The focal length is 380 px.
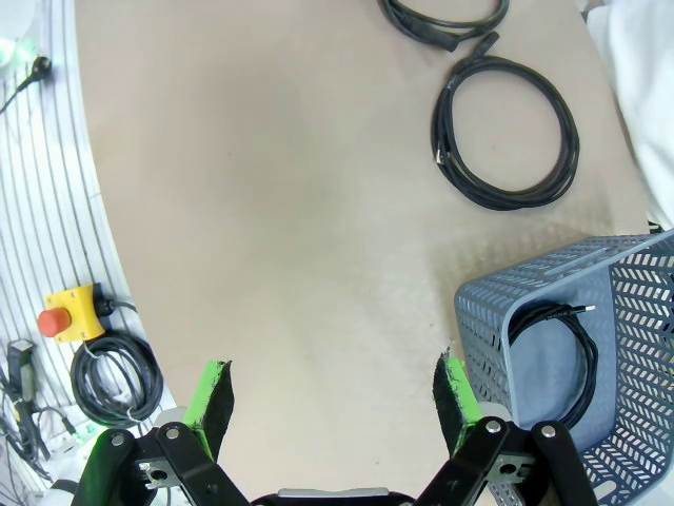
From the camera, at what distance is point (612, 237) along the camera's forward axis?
30.7 centimetres

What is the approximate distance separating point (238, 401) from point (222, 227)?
6.91 inches

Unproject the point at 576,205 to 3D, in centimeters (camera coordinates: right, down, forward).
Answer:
(26.4, -6.2, 35.8)

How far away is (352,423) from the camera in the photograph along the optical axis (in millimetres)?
369

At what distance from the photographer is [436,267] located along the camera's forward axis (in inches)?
14.07

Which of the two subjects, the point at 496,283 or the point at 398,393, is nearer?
the point at 496,283

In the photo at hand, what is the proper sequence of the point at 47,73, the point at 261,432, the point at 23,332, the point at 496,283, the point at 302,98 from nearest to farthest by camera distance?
the point at 496,283
the point at 302,98
the point at 261,432
the point at 47,73
the point at 23,332

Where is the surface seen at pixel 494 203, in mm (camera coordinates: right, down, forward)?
(154, -56, 346)

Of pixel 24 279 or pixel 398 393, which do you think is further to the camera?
pixel 24 279

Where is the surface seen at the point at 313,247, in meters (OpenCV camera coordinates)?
(-0.021, -0.013, 0.350)

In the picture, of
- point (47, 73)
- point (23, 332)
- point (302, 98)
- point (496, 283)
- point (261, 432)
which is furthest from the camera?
point (23, 332)

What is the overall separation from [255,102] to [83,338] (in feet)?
1.268

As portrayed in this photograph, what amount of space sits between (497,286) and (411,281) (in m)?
0.087

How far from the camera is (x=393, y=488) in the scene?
0.380m

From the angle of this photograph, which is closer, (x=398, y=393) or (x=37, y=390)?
(x=398, y=393)

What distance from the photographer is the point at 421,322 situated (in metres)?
0.362

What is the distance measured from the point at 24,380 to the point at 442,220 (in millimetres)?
682

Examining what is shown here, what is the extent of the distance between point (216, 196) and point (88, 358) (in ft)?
1.182

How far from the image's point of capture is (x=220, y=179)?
34.0 cm

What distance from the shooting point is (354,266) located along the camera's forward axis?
1.161ft

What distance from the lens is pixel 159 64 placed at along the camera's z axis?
1.065ft

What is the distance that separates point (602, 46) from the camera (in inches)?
12.95

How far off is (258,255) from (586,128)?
386 mm
